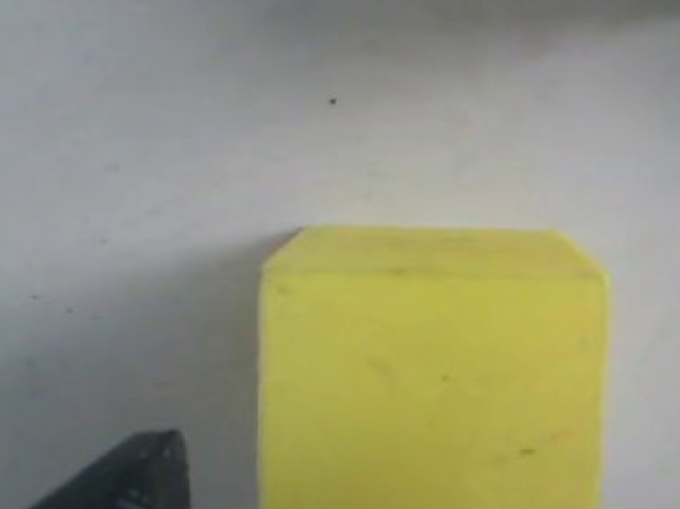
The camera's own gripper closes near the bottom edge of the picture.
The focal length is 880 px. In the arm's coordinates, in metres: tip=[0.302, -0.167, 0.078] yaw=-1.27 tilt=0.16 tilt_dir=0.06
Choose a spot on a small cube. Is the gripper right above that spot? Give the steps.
Small cube: at (436, 358)
Going straight down, the gripper lands at: (454, 438)
Error right in the image ~ -0.002 m
Error up in the image ~ 0.013 m
Image right, in the arm's axes = (cos(yaw), sin(yaw)) = (cos(-1.27), sin(-1.27)) = (0.296, -0.955)
Image up, in the arm's axes = (-sin(yaw), cos(yaw)) = (0.955, 0.296)
Move = error right * image right + error up * image up = -0.002 * (0.296, -0.955) + 0.013 * (0.955, 0.296) = (0.012, 0.006) m
New position = tip + move = (0.302, -0.167) + (0.012, 0.006) = (0.314, -0.161) m
Distance to move = sqrt(0.012**2 + 0.006**2) = 0.013 m
Lined up (within 0.02 m)? 0.013 < 0.02, so yes
